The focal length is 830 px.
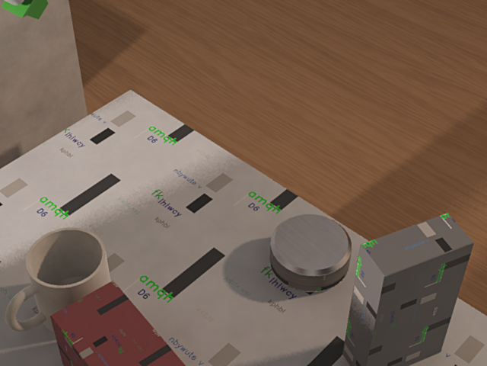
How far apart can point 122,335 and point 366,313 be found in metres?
0.214

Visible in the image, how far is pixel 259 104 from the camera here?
2375mm

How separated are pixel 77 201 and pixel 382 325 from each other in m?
0.401

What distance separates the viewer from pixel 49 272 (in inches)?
33.10

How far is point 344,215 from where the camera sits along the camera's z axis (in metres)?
2.068

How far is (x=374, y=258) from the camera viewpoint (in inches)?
26.69

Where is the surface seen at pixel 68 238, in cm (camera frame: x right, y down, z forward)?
(-17.4, 5.5, 82.3)

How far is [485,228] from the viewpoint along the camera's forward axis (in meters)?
2.040

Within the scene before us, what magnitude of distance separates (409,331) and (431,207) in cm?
138.4

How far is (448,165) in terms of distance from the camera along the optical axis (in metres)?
2.201

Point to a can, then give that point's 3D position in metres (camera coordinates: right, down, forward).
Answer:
(310, 252), at (0.069, 0.072, 0.850)

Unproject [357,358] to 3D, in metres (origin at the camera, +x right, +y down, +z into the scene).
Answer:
(0.106, 0.164, 0.772)

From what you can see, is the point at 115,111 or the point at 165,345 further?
the point at 115,111

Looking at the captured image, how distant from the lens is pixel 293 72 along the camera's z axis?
2486 mm

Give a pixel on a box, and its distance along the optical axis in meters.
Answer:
(405, 293), 0.699 meters

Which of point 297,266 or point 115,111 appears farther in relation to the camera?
point 115,111

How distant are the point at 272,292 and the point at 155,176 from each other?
218 mm

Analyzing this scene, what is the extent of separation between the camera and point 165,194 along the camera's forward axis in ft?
3.140

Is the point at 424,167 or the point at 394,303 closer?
the point at 394,303
